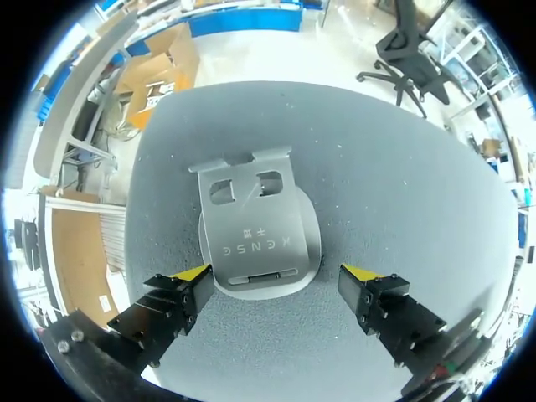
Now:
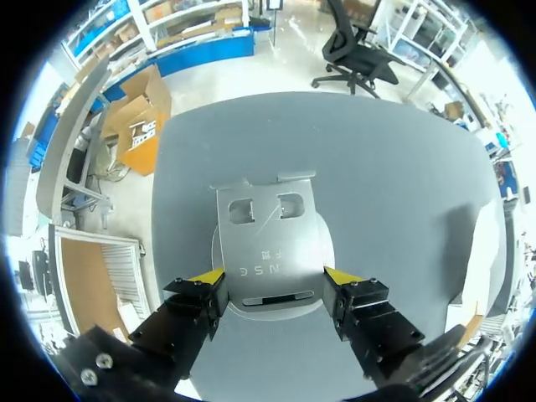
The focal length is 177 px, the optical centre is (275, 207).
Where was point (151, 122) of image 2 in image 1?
[170, 83]
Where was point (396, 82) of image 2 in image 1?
[447, 103]
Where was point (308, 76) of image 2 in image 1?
[354, 68]
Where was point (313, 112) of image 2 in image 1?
[401, 146]
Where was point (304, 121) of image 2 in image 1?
[388, 159]
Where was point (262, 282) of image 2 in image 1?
moved
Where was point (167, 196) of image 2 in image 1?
[142, 244]
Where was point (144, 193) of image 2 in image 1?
hidden
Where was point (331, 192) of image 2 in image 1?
hidden
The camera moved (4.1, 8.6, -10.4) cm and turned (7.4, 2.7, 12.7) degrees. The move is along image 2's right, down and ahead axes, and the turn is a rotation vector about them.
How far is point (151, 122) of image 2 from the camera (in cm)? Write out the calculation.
Match in image 1: (170, 83)
Lens distortion: too large to triangulate
Depth: about 84.7 cm
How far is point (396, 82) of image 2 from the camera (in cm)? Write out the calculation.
Match in image 1: (447, 103)
Lens distortion: too large to triangulate
Depth: about 81.7 cm
